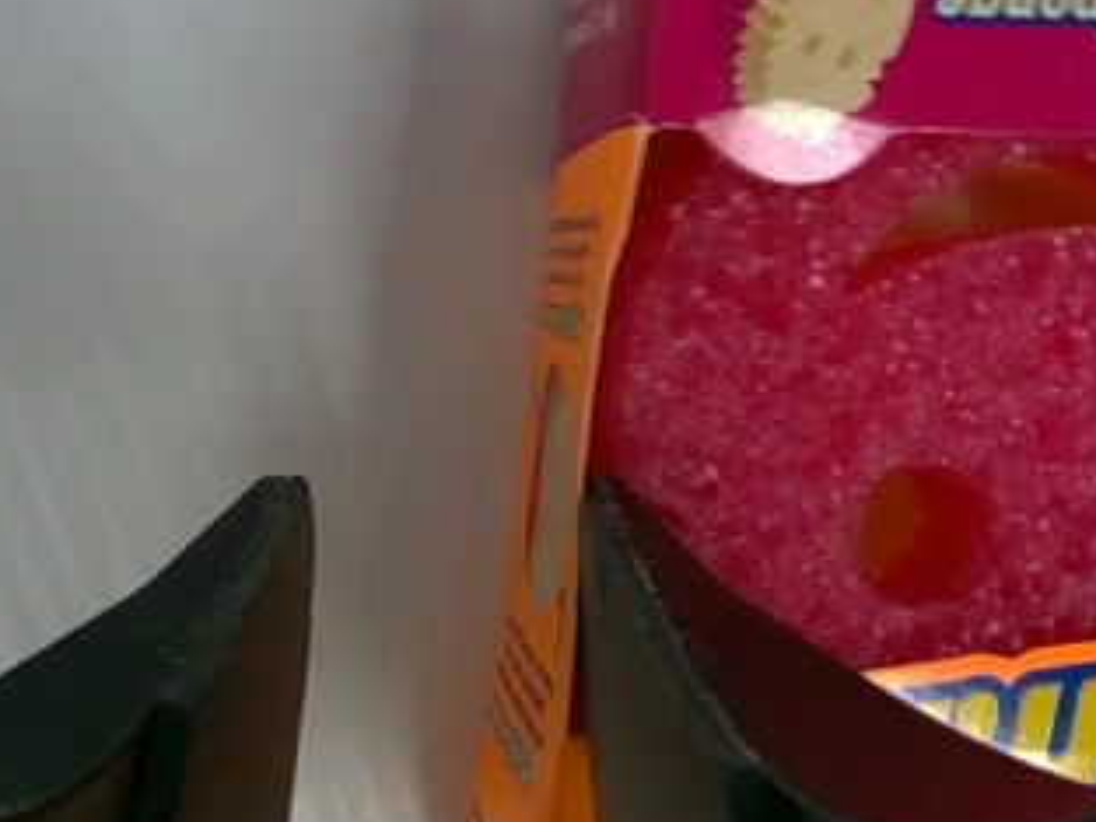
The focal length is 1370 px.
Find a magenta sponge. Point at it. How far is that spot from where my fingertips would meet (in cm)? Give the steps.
Where the fingertips would meet: pixel (436, 514), depth ≈ 14.9 cm
Magenta sponge: pixel (982, 390), depth ≈ 14.0 cm
Forward = object depth − fingertip depth = 14.0 − 14.9 = -0.9 cm
Right of the fingertips ≈ 5.6 cm
Down from the fingertips ≈ -1.4 cm
Total distance = √(forward² + right² + down²) = √((-0.9)² + 5.6² + (-1.4)²) = 5.8 cm
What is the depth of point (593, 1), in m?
0.145
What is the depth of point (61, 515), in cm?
16.3
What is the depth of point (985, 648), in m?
0.143
